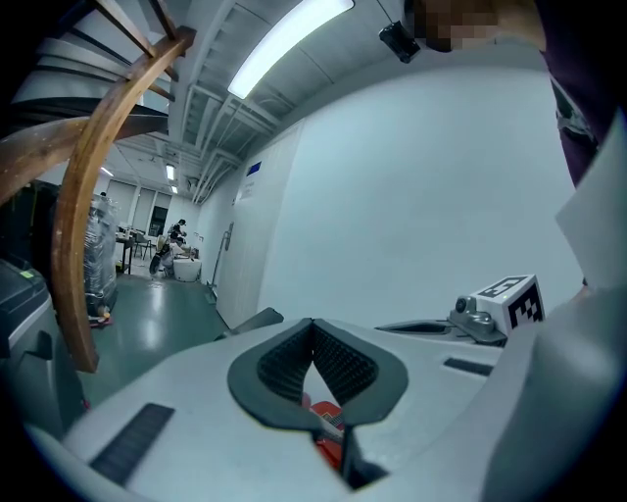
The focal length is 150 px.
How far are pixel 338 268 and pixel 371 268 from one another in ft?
0.51

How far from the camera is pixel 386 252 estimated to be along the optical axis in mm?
538

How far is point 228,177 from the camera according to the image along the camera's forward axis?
271.2 centimetres

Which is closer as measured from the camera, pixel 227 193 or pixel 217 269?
pixel 217 269

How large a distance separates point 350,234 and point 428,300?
407 mm

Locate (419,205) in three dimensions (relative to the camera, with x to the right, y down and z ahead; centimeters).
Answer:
(40.4, -16.3, 47.4)

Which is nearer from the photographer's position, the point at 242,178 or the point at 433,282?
the point at 433,282

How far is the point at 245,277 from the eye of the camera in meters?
1.22

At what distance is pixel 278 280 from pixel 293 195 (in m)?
0.58

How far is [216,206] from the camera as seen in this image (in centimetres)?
299.5

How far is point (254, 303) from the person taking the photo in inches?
42.04

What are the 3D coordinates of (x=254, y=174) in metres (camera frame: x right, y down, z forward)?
(-0.661, -0.855, 1.523)

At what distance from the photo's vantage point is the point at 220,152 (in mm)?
1956

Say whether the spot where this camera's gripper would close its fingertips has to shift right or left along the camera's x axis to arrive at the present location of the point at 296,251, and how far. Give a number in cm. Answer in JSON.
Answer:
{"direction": "left", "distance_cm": 10.1}

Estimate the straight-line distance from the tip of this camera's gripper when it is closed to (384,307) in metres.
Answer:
0.51

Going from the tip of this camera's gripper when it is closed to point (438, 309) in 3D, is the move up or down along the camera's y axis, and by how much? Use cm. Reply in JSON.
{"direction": "down", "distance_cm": 14.8}

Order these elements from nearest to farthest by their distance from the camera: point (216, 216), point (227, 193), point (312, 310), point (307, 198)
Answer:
point (312, 310) < point (307, 198) < point (227, 193) < point (216, 216)

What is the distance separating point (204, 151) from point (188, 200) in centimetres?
350.8

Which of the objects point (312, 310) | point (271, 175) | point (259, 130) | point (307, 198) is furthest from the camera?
point (259, 130)

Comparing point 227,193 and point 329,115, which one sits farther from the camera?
point 227,193

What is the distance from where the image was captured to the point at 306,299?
2.482ft

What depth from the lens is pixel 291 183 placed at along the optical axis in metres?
1.02

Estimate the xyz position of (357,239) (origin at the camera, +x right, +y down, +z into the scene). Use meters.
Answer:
(0.195, -0.040, 0.628)

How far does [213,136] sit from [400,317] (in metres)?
3.35

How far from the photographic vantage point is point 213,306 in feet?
5.81

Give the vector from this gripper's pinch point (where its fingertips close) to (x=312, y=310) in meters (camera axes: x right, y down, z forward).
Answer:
(-0.009, 0.261, 0.613)

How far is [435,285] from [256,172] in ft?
5.94
